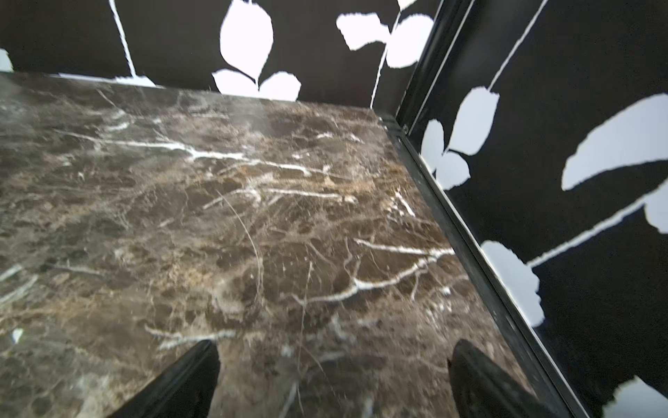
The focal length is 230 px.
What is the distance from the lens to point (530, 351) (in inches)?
8.16

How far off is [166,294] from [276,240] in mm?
93

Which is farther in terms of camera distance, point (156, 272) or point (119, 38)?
point (119, 38)

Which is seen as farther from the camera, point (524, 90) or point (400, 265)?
point (524, 90)

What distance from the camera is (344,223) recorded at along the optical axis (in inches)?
9.97

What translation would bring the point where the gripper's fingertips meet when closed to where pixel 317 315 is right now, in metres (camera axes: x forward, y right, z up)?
(0.094, -0.011, -0.026)

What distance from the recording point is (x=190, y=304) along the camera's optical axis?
0.177m

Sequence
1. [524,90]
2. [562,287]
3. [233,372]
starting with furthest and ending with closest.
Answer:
[524,90], [562,287], [233,372]

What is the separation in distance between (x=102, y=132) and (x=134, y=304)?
213 millimetres

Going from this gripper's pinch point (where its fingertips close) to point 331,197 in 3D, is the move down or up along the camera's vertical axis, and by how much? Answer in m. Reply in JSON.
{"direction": "up", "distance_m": 0.069}

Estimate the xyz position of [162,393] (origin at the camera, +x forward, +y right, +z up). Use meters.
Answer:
(0.065, -0.046, -0.046)

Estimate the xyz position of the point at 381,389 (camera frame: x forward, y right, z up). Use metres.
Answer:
(0.167, 0.036, -0.116)

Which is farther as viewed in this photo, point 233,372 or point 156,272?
point 156,272

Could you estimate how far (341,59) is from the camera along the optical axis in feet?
1.234

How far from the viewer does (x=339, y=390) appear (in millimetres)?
162

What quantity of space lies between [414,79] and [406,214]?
0.886ft

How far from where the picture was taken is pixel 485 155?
33.7cm

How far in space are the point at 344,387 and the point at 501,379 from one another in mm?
123

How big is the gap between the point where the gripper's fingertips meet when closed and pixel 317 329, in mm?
95

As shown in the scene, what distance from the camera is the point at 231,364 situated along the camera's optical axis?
6.25 inches

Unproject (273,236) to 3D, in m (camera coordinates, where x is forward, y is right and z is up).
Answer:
(0.227, -0.055, -0.020)

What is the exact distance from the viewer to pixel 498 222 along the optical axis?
32.1cm

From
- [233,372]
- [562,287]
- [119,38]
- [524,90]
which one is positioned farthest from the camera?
[119,38]

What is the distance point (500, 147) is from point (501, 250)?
13.0 cm

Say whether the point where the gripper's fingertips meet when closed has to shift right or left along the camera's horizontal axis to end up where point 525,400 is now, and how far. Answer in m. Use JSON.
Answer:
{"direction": "right", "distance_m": 0.051}

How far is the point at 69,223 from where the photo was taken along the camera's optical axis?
196mm

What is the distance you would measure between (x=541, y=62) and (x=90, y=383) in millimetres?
481
